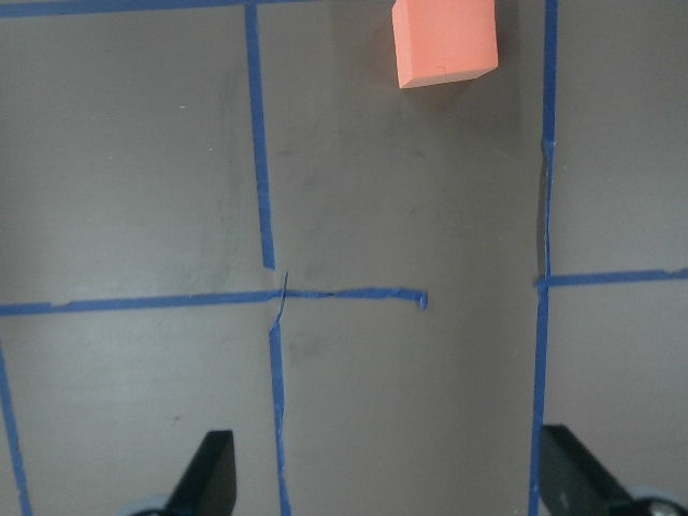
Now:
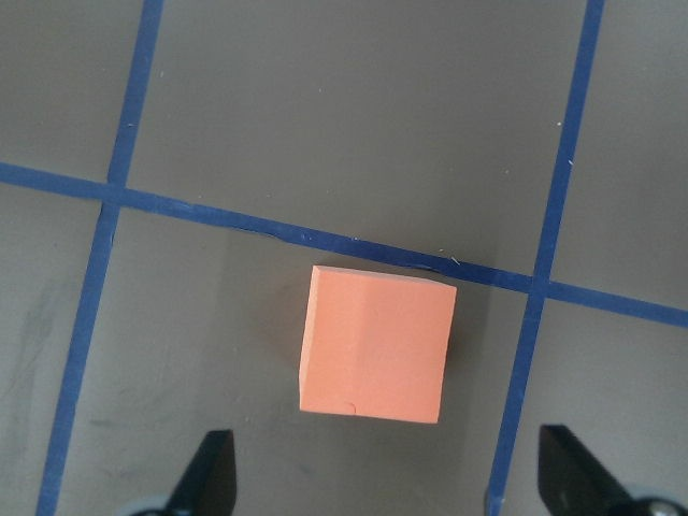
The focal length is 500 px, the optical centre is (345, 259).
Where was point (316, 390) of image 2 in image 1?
[419, 64]
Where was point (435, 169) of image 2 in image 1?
out of view
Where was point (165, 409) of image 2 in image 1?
[320, 134]
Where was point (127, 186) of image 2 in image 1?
out of view
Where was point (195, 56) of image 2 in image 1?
out of view
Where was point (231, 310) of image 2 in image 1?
[344, 56]
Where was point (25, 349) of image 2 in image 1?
[224, 117]
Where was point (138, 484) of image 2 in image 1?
[316, 187]
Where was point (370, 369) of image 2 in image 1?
[448, 40]
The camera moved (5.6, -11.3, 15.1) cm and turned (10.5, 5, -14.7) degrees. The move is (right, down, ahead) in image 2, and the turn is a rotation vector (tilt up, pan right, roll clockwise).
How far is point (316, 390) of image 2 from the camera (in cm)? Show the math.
Match in image 1: (419, 64)
Lens distortion: small
Without the rotation = (419, 64) rotated by (-10.5, -5, 14.7) degrees = (406, 182)
Disparity in y = 182 − 390 = -208 px
Pixels from centre = 182 − 259 = -77 px
Depth = (focal length × move down − pixels from centre × move ahead) / disparity = (500 × (-11.3) − (-77) × 15.1) / (-208) = (-5650 − (-1162.7)) / (-208) = -4487.3 / (-208) = 21.6 cm
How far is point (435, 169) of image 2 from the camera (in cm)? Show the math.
Match in image 1: out of view, so can't triangulate
Depth by eye ≈ 27.1 cm
